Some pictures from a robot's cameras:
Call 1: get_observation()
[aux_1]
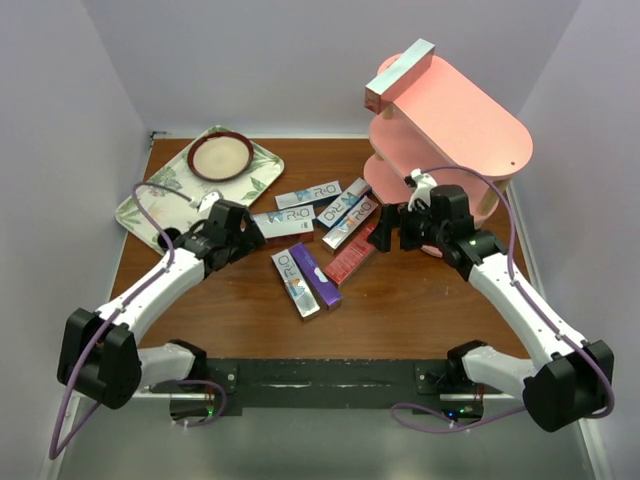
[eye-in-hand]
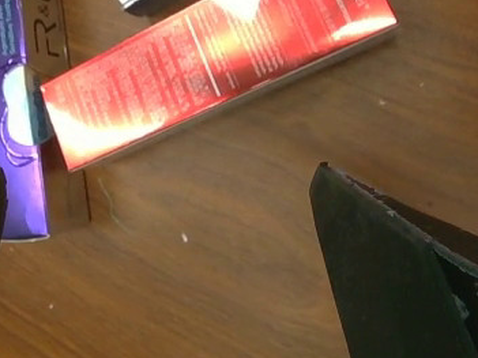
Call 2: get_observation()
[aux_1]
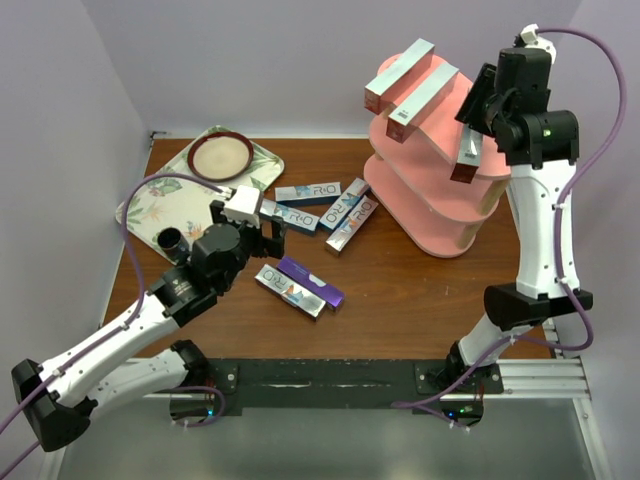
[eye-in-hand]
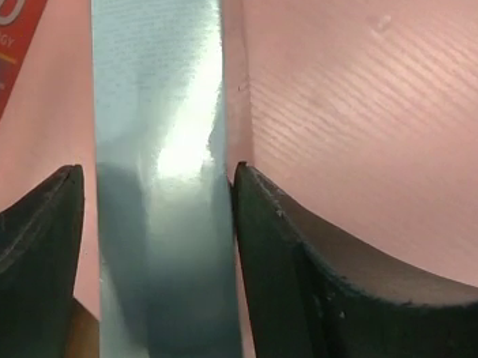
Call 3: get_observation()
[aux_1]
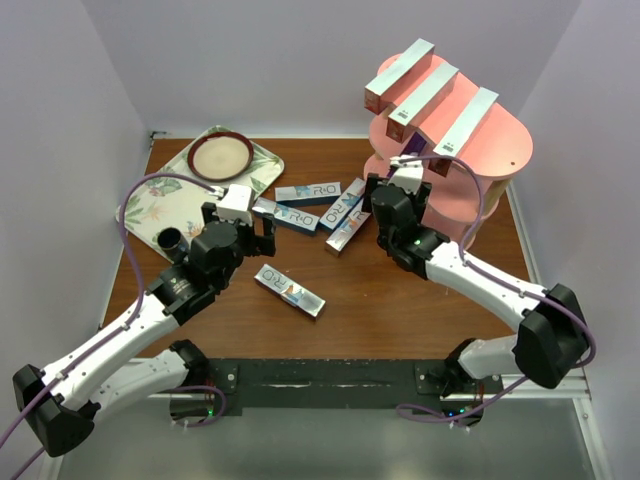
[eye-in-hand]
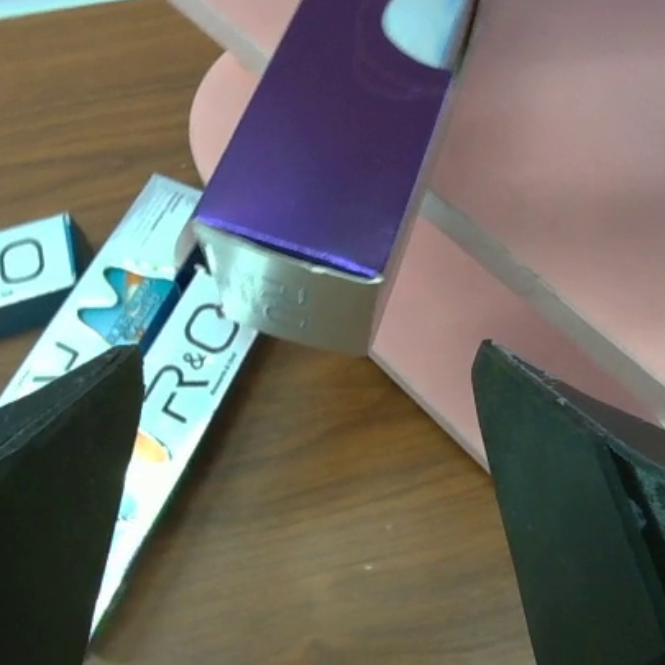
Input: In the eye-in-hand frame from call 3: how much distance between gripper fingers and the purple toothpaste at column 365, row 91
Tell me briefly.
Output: About 6.1 cm from the purple toothpaste at column 365, row 91.
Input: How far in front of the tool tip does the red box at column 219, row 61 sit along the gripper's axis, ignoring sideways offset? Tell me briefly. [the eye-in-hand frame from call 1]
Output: Approximately 11.8 cm.
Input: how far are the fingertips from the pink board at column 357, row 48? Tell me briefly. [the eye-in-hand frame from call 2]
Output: Around 9.5 cm, I'd say.
